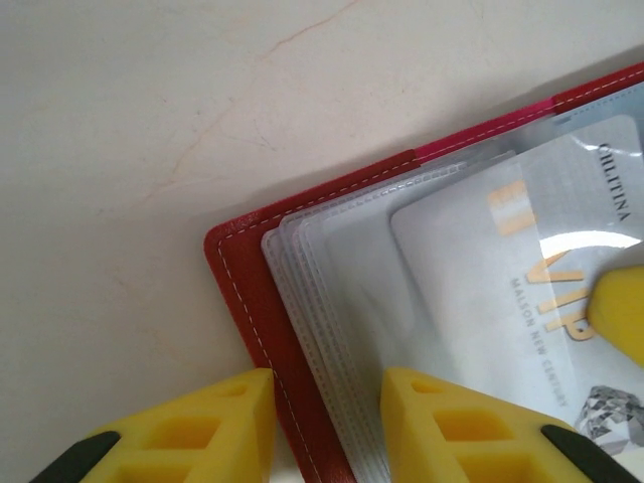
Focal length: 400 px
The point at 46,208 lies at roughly 0.084 metres from the camera.
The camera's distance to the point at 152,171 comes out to 0.089 metres.
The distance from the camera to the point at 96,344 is 0.089 metres.
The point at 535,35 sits 0.111 metres from the camera.
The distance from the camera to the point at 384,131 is 0.102 metres.
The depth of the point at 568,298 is 0.099 metres.
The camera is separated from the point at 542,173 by 0.095 metres.
